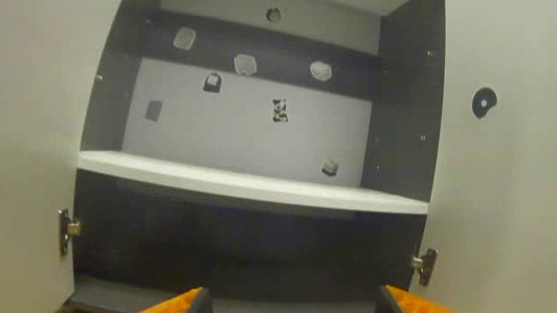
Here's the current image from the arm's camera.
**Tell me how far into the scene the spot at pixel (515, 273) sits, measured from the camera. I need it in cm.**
Its depth is about 27.1 cm.

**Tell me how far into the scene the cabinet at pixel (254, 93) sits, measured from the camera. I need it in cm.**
Its depth is about 66.4 cm.

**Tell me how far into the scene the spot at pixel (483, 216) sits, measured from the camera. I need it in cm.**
Its depth is about 33.9 cm.

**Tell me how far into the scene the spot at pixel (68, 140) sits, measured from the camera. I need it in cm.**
Its depth is about 30.9 cm.

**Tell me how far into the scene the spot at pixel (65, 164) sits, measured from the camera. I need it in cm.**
Its depth is about 31.0 cm.

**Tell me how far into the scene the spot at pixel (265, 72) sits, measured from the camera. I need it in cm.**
Its depth is about 66.2 cm.

